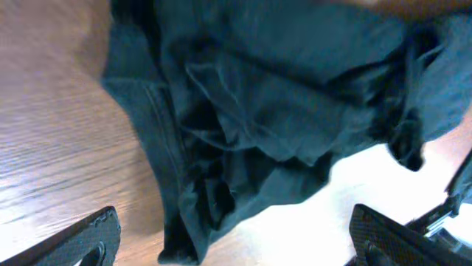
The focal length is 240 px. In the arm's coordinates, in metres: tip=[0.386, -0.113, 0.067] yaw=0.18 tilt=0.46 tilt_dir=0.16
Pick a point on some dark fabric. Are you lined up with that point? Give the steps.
Dark fabric: at (261, 87)
Where the gripper would land: (187, 144)
Gap right in the image ≈ 0.043 m
Gap up in the image ≈ 0.034 m
Image right, in the arm's axes = (cos(yaw), sin(yaw)) = (cos(0.18), sin(0.18)) = (0.984, 0.179)
Image up, in the arm's axes = (-sin(yaw), cos(yaw)) = (-0.179, 0.984)
Move = gap right * image right + gap up * image up = 0.043 * (0.984, 0.179) + 0.034 * (-0.179, 0.984) = (0.036, 0.041) m
New position = tip + move = (0.386, -0.113) + (0.036, 0.041) = (0.422, -0.072) m
Length of the move = sqrt(0.036^2 + 0.041^2) = 0.055 m
Lined up (within 0.02 m)? 0.055 >= 0.02, so no
